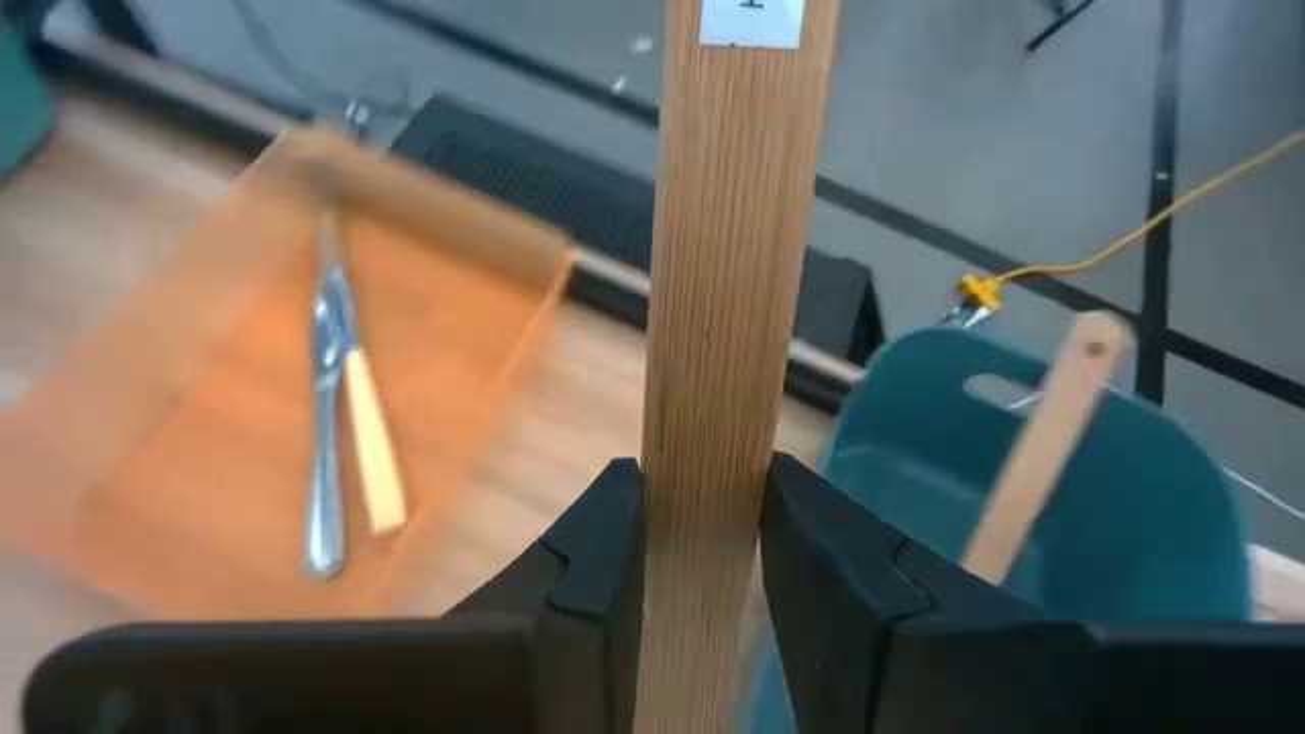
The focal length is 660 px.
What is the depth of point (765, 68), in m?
0.078
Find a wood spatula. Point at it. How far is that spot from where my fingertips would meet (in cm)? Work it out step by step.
Where the fingertips would meet: pixel (711, 482), depth ≈ 10.9 cm
Wood spatula: pixel (737, 243), depth ≈ 8.7 cm
Ahead = object depth - fingertip depth = 8.7 - 10.9 = -2.2 cm
Right of the fingertips ≈ 0.1 cm
Down from the fingertips ≈ -3.5 cm
Straight-line distance = √(ahead² + right² + down²) = √((-2.2)² + 0.1² + (-3.5)²) = 4.1 cm
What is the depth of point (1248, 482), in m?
1.461
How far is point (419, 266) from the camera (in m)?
0.430
